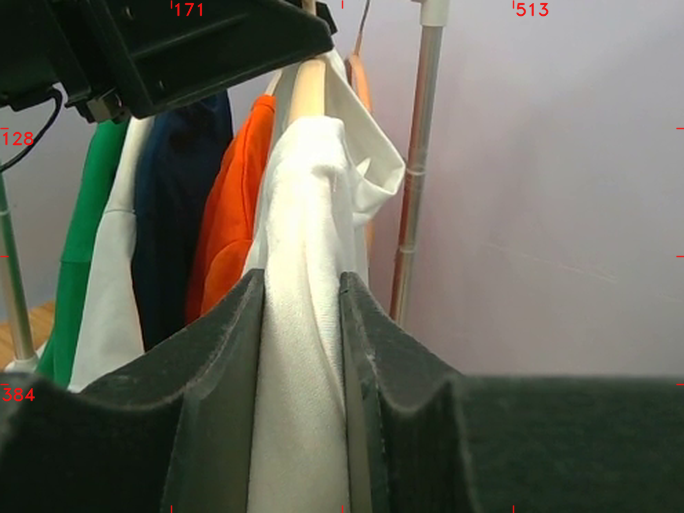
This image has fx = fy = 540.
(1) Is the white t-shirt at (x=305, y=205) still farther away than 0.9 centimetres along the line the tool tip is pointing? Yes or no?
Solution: Yes.
